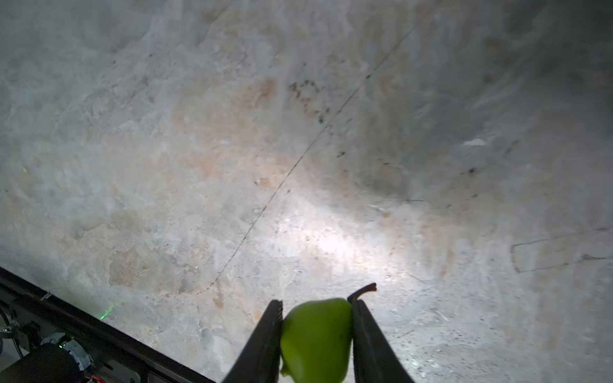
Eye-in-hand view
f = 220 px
The surface at [466, 259] vs the surface at [367, 322], which is nearer the lens?
surface at [367, 322]
depth from camera for the surface at [119, 215]
Measure in cm.
21.6
Is the surface at [83, 250] less than 10 centimeters out from the lens?
No.
depth check: the surface at [520, 131] vs the surface at [511, 319], which is farther
surface at [511, 319]
From where this photo was taken, how far away is the surface at [480, 300] in cm?
14.4
what is distance between the surface at [466, 259] and the surface at [119, 215]
Measure in cm.
29.7
